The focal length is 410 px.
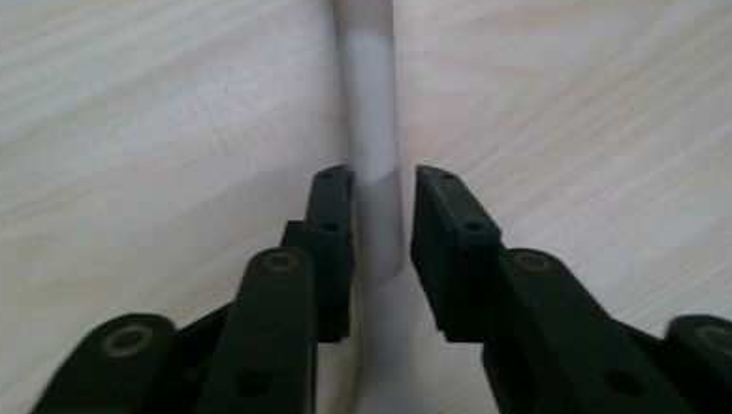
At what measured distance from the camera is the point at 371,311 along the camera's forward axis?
10.5cm

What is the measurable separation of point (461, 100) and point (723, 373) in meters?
0.094

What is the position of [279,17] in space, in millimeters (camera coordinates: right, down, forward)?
(-27, -60, 127)

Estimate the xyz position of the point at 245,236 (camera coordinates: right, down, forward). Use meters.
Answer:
(-0.037, 0.009, 0.124)

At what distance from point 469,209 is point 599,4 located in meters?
0.099

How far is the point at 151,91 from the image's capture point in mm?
124

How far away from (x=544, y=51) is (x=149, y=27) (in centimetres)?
12.5

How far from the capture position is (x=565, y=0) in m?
0.133

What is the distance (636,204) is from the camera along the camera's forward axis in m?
0.132

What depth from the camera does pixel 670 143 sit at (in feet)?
0.437

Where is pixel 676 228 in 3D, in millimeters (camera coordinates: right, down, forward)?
(99, 7, 132)

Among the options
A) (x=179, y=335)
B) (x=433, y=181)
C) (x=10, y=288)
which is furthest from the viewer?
(x=10, y=288)

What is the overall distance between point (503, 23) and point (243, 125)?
8.9cm

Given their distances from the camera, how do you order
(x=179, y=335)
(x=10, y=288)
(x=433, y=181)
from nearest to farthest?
(x=179, y=335)
(x=433, y=181)
(x=10, y=288)

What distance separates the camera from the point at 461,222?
0.080 meters

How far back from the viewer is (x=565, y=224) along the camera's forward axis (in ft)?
0.427

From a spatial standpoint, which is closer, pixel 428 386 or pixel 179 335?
pixel 179 335

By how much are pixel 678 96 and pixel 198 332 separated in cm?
15.6

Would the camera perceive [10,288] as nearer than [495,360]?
No

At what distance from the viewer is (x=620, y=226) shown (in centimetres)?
13.1

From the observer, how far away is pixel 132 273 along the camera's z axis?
0.398 feet

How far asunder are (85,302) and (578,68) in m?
0.170

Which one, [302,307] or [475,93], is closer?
[302,307]
